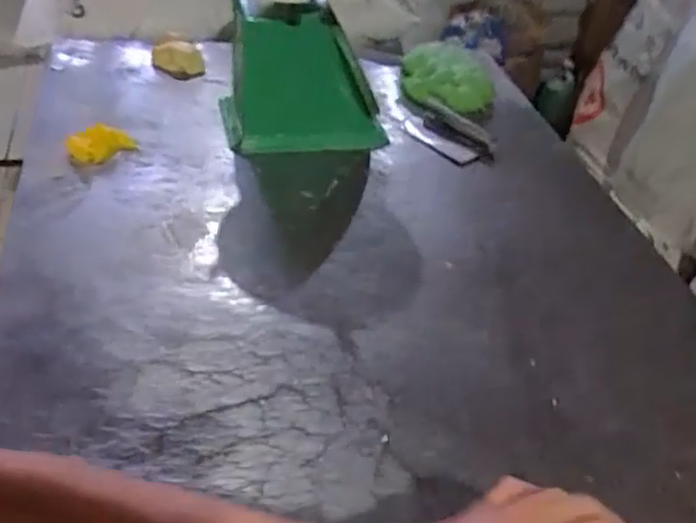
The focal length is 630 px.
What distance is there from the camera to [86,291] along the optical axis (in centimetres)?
75.7

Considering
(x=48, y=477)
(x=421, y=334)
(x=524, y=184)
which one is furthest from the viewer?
(x=524, y=184)

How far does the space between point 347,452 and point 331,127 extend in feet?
1.979

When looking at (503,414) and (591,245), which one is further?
(591,245)

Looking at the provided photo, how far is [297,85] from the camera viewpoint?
40.57 inches

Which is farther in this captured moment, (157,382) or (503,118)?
(503,118)

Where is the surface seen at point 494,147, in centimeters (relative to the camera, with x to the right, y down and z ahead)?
(25.1, -19.6, 108.2)

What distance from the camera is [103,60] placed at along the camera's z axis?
1258mm

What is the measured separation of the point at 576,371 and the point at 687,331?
0.192 meters

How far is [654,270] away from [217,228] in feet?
2.001

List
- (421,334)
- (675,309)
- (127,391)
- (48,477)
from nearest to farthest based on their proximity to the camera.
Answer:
(48,477) → (127,391) → (421,334) → (675,309)

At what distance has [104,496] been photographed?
1.103ft

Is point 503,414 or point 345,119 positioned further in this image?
point 345,119

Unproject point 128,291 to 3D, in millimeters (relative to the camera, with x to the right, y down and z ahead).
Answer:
(-266, 36, 764)

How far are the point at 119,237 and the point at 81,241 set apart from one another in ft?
0.159

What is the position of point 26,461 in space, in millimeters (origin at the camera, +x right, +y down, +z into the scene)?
(-173, 107, 339)

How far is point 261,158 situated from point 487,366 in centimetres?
48.9

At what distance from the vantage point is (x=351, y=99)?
1048mm

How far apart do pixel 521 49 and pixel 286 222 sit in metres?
2.157

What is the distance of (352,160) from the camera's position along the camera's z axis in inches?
40.27

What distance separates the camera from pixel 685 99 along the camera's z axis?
1760mm

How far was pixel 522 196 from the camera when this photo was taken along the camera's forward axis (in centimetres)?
98.2

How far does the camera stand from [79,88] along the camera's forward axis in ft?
3.762
